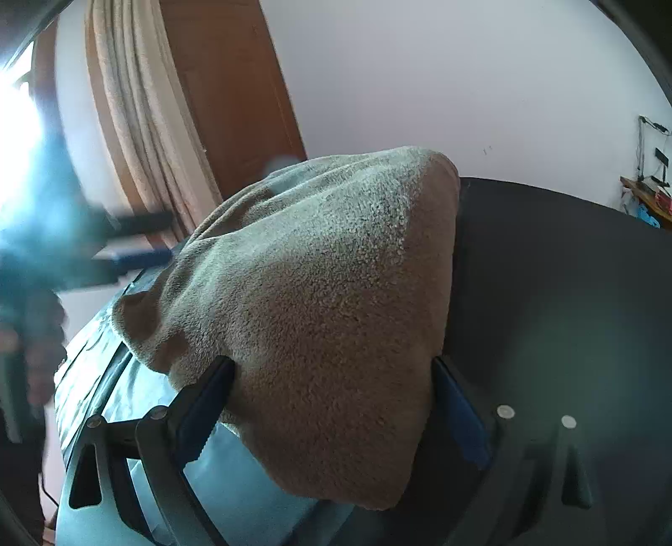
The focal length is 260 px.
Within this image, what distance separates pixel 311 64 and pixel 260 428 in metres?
1.87

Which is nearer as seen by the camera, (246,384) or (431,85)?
(246,384)

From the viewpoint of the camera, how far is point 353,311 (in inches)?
3.92

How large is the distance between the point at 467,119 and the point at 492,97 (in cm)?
20.4

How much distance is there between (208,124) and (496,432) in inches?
62.65

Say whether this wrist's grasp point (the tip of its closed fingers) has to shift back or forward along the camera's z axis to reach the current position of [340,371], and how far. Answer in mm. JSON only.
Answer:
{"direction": "back", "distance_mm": 39}

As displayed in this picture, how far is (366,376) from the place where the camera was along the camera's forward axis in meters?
0.09

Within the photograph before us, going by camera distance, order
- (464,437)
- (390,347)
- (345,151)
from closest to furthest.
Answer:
1. (464,437)
2. (390,347)
3. (345,151)

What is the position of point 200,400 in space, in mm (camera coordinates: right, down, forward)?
(-44, 37, 74)

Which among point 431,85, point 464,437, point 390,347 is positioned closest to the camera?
point 464,437

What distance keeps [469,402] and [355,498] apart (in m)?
0.05

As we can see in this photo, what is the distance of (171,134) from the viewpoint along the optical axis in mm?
718

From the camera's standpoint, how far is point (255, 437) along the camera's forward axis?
90 mm

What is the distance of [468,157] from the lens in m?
1.16

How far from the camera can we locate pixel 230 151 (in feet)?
4.30

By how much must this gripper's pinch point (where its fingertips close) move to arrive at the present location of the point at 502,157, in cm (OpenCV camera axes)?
(91.2, -73.2, 91.0)

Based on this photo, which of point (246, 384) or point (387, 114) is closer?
point (246, 384)

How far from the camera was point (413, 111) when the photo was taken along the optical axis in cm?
116.1

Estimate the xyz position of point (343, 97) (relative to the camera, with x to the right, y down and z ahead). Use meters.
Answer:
(0.081, -1.189, 1.305)

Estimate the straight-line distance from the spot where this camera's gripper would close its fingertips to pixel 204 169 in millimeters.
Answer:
1068

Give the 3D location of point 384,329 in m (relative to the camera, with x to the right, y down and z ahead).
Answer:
(0.021, 0.016, 0.097)

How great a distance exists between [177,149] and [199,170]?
0.14 m

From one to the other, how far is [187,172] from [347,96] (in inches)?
42.89

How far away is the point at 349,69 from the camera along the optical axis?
1138mm

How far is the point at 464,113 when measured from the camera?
1004 millimetres

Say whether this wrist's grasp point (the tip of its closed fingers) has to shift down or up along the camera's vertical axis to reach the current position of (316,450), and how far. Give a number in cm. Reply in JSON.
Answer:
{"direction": "down", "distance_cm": 2.2}
